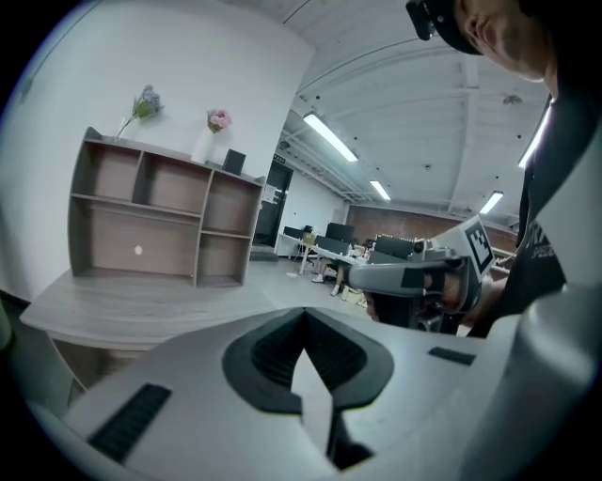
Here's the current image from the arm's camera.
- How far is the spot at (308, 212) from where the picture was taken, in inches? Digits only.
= 180.9
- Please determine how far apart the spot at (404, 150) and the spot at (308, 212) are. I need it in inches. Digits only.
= 124.7
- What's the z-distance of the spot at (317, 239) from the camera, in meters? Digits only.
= 2.948
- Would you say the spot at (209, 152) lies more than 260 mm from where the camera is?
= Yes.
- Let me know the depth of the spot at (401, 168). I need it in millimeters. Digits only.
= 2514
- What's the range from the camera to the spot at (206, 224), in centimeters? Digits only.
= 63.0
